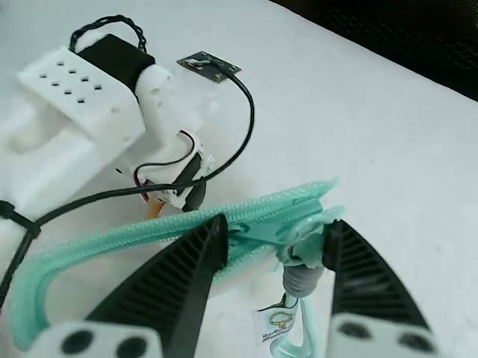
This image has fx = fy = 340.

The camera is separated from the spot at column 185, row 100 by 37.7 centimetres.
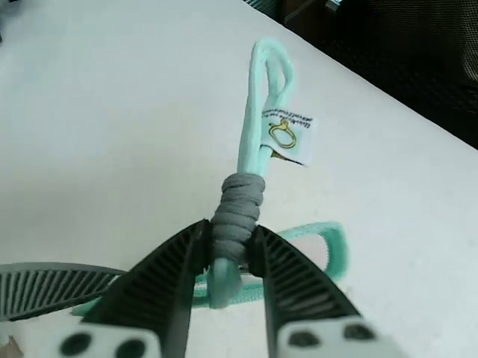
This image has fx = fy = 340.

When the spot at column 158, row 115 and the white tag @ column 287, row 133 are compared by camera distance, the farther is the spot at column 158, row 115.
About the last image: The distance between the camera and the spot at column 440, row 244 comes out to 38.3 centimetres.
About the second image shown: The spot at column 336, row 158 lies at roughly 42.1 centimetres from the camera.
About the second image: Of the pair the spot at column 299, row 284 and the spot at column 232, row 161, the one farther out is the spot at column 232, row 161.
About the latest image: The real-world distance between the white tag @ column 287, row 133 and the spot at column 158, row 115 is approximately 30.9 centimetres.
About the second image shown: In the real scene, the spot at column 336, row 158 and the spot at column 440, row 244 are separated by 15.1 centimetres, point to point.
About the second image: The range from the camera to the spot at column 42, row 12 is 48.2 centimetres.
